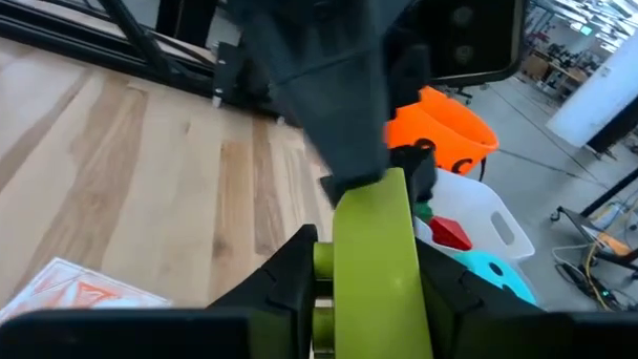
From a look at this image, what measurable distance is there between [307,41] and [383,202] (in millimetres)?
51

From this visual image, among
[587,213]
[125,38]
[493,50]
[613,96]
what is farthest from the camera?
[613,96]

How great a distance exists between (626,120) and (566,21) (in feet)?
5.320

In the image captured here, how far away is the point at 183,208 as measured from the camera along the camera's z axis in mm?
359

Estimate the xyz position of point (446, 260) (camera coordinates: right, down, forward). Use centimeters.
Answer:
(3.0, 1.9, 8.0)

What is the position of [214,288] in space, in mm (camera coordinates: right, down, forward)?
(-94, 97, 307)

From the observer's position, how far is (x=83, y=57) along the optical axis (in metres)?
0.469

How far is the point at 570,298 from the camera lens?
2232 mm

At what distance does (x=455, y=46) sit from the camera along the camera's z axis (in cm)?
16.1

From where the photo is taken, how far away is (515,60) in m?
0.157

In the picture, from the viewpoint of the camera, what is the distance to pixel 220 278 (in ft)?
1.038

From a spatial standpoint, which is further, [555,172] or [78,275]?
[555,172]

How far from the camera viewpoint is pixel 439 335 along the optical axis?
0.067 metres

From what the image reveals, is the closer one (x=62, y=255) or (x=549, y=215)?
(x=62, y=255)

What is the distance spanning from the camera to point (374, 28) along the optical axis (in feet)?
0.310

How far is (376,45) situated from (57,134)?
39.5 cm

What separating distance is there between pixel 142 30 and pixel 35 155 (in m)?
0.237
